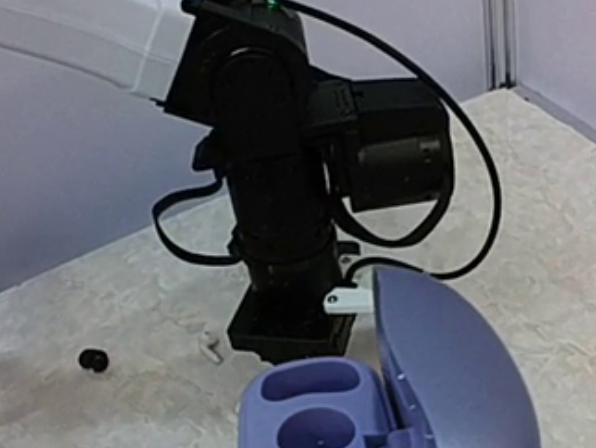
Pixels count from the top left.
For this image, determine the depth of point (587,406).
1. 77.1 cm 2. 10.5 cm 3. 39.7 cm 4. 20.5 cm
3
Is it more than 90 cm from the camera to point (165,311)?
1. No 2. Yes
1
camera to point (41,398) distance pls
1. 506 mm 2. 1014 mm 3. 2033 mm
1
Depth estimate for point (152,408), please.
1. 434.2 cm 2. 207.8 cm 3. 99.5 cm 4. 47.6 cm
4
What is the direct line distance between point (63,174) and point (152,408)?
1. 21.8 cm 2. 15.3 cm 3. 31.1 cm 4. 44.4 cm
3
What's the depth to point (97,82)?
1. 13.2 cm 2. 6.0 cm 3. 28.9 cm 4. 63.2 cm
4
